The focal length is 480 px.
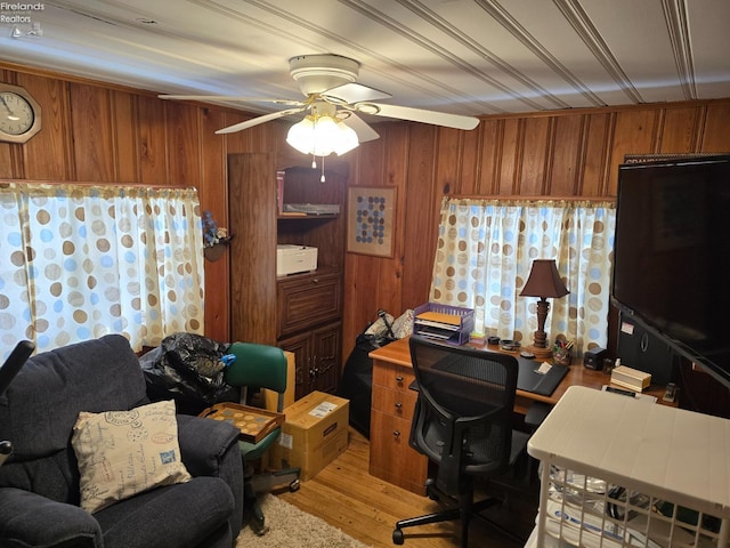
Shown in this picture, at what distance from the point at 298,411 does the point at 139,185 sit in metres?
1.63

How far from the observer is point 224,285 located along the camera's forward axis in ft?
10.7

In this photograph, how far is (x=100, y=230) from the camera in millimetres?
2514

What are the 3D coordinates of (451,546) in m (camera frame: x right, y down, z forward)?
(0.43, 1.36, 2.40)

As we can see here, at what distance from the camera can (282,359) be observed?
278 centimetres

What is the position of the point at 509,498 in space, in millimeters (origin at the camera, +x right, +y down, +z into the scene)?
(831, 1291, 2771)

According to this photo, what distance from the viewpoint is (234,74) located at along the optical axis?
7.16ft

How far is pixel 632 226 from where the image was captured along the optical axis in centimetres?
179

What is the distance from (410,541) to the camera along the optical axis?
2.41 m

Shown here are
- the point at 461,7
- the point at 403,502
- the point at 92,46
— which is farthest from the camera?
the point at 403,502

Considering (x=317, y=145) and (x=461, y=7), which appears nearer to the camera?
(x=461, y=7)

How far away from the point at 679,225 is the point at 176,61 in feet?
6.28

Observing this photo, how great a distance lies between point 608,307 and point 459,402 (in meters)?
1.23

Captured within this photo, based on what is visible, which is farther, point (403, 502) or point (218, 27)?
point (403, 502)

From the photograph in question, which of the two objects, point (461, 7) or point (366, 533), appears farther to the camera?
point (366, 533)

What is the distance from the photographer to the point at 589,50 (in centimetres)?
169

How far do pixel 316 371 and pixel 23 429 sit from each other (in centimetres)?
203

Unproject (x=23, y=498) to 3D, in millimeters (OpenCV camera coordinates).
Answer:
(-1231, 808, 1733)

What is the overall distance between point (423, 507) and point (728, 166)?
2.30 meters

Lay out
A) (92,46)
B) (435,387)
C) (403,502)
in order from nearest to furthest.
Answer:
(92,46) < (435,387) < (403,502)

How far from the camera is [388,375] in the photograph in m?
2.80

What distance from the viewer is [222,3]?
4.39ft

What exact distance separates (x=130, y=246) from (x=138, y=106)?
2.49 ft
